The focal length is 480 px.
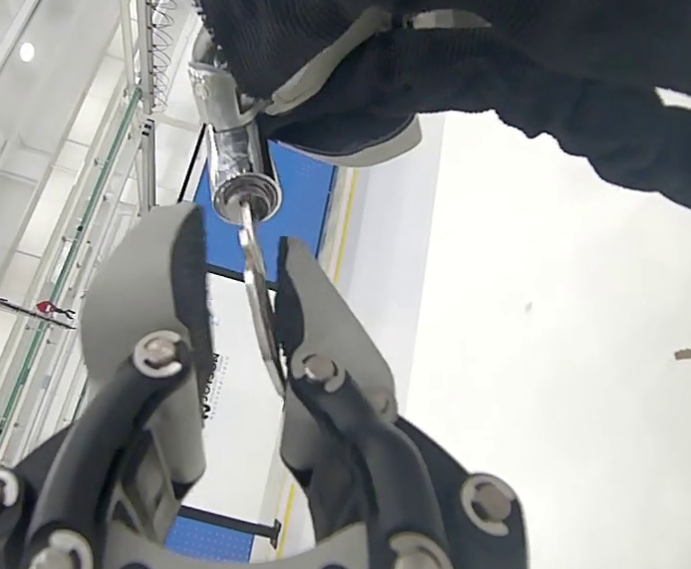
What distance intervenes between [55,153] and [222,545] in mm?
5656

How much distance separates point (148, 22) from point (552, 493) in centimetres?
727.5

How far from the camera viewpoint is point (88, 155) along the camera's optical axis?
20.367 feet

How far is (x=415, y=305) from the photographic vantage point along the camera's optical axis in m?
1.990

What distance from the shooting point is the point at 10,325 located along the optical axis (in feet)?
18.666

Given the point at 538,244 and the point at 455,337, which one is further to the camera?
the point at 455,337

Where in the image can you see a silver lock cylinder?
[239, 167]

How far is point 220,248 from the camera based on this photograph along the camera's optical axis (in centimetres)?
315.4

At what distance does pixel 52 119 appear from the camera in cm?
564.4

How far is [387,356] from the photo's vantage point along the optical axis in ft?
6.852

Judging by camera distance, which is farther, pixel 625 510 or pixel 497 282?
pixel 497 282

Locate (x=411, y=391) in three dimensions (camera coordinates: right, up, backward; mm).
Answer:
(68, -113, -542)

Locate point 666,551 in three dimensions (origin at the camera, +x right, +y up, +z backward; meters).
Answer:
(0.153, -0.128, -0.260)

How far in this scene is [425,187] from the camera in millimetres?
2255

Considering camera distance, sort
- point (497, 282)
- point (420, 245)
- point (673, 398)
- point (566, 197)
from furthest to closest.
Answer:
point (420, 245)
point (497, 282)
point (566, 197)
point (673, 398)

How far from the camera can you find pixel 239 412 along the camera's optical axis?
2966 mm

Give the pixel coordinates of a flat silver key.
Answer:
[261, 304]

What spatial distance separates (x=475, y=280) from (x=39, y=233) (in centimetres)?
694.1

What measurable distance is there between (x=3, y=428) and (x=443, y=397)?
7.311m
